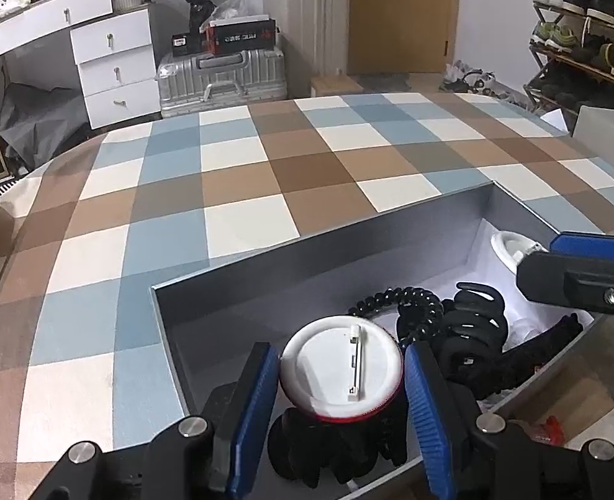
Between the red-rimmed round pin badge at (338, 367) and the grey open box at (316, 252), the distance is 57 millimetres.
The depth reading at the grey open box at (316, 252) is 164 millimetres.
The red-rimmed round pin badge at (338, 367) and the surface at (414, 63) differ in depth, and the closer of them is the red-rimmed round pin badge at (338, 367).
